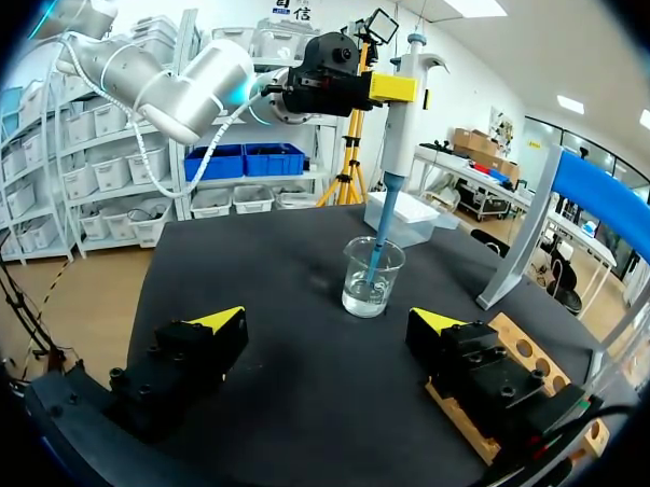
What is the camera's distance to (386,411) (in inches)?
6.46

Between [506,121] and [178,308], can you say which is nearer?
[178,308]

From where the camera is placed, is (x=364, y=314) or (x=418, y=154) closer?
(x=364, y=314)

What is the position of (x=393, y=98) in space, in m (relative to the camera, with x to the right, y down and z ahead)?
(0.059, -0.124, 0.160)

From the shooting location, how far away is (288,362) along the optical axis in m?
0.206

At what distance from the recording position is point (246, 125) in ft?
5.689

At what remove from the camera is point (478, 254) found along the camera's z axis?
1.380 feet

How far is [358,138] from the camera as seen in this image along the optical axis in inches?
68.12

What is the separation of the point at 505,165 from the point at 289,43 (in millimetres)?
2887

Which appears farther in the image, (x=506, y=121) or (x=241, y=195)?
(x=506, y=121)

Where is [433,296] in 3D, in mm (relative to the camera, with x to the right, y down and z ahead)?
(162, 81, 306)

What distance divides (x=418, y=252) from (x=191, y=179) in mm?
1477

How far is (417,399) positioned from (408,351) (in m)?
0.061

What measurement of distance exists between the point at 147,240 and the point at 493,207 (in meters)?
4.110

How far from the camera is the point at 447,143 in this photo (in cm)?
195.0

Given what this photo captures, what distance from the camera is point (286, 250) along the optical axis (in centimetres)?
37.6

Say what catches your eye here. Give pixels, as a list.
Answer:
- beaker [376,279]

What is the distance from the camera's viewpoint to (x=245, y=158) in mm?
1402
